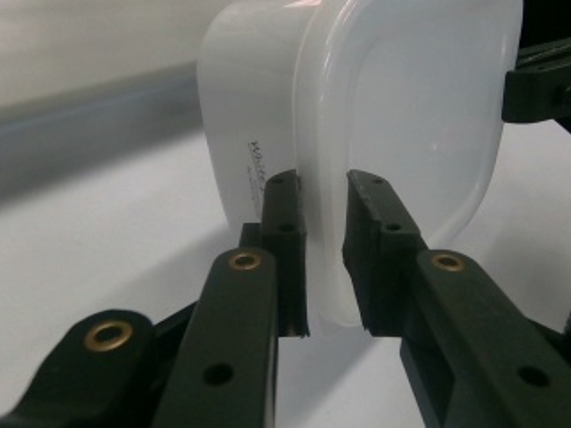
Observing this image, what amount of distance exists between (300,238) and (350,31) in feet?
0.191

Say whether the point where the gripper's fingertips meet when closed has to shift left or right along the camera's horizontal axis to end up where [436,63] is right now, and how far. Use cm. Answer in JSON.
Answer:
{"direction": "right", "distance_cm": 4.4}

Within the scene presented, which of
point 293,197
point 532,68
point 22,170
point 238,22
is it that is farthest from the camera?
point 22,170

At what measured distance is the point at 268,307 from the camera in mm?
61

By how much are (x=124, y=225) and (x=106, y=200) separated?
0.055ft

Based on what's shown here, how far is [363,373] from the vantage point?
0.195 meters

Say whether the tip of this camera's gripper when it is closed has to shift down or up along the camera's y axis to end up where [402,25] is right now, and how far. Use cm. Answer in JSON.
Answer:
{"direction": "up", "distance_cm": 6.8}

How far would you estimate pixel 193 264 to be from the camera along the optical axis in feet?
0.633

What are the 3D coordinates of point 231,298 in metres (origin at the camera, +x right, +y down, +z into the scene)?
(-0.009, 0.014, 0.064)

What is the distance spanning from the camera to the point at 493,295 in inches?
2.49

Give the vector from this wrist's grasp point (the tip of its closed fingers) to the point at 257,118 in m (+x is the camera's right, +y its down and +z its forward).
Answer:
(-0.023, -0.038, 0.018)

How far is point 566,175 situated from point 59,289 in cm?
45.5

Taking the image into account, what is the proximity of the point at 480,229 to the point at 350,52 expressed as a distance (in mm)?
238

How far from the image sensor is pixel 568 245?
32.5 cm

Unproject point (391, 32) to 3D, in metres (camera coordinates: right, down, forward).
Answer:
(0.034, -0.058, 0.122)

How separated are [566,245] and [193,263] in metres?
0.317

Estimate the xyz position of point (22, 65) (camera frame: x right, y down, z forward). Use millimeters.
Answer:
(-136, -77, 202)

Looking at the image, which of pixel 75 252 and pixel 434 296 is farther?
pixel 75 252

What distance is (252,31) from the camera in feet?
0.411

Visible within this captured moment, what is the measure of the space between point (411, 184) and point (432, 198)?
0.72 inches

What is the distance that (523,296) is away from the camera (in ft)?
0.886

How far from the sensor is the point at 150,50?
241 millimetres

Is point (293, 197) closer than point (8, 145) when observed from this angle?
Yes

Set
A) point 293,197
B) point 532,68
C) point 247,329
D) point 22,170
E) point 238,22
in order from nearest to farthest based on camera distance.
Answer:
point 247,329 → point 293,197 → point 238,22 → point 532,68 → point 22,170

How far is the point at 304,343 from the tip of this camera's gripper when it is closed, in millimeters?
99

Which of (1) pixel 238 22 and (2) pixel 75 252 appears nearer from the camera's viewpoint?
(1) pixel 238 22

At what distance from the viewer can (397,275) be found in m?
0.080
